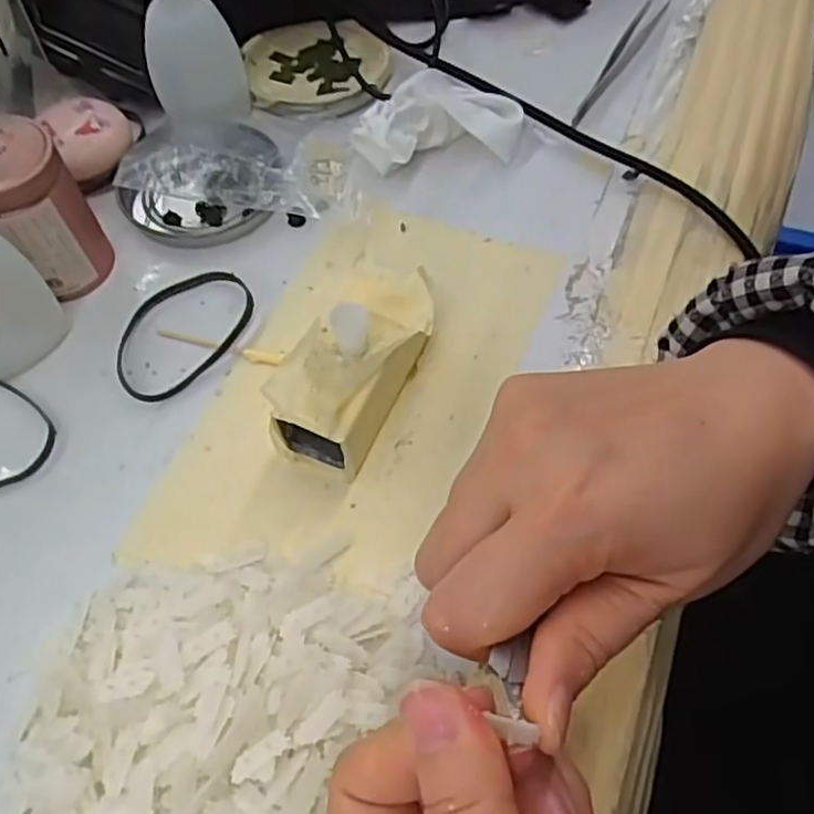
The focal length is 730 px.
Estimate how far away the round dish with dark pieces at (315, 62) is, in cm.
40.3
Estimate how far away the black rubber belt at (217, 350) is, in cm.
31.9
